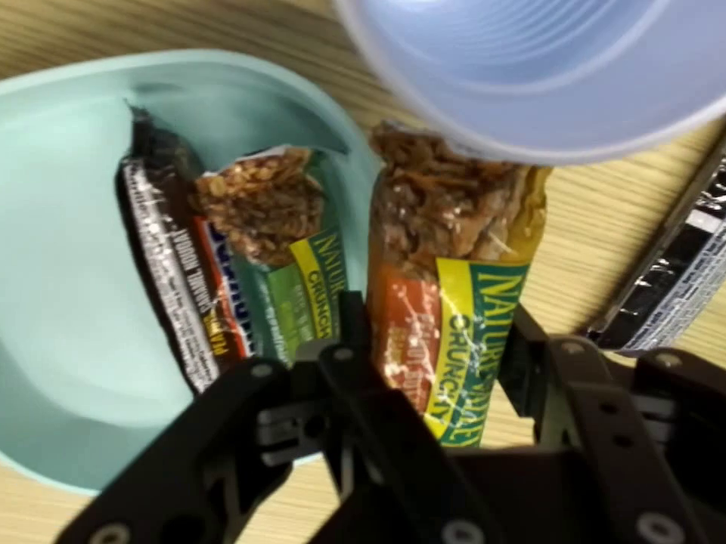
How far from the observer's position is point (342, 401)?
105 millimetres

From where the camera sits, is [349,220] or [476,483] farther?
[349,220]

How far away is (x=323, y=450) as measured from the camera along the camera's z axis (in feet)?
0.412

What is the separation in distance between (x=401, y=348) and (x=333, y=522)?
0.062m

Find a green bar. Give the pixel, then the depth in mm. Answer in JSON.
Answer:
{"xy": [281, 256], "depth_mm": 196}

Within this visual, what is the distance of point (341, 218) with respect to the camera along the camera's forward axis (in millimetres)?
218

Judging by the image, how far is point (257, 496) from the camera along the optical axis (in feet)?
0.374

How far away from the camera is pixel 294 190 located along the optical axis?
0.643ft

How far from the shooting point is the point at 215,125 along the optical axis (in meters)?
0.200

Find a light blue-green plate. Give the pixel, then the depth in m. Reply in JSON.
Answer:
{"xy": [26, 250], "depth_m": 0.214}

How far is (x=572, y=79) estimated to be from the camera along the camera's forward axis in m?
0.137

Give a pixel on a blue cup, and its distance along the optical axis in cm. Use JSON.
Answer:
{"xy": [576, 67], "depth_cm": 14.0}

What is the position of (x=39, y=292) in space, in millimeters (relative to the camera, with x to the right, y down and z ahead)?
(-136, 8, 224)

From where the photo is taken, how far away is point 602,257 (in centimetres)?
26.2

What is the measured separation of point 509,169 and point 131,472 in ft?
0.330

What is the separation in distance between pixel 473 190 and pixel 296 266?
0.286 ft

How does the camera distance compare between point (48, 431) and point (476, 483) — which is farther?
point (48, 431)

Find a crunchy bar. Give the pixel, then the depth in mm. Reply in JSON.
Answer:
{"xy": [446, 276], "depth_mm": 132}

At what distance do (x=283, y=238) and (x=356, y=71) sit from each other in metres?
0.067

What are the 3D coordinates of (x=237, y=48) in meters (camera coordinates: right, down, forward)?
(-0.044, -0.078, 0.191)

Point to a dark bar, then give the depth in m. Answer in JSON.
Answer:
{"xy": [177, 272], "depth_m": 0.192}

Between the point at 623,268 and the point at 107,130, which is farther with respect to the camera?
the point at 623,268
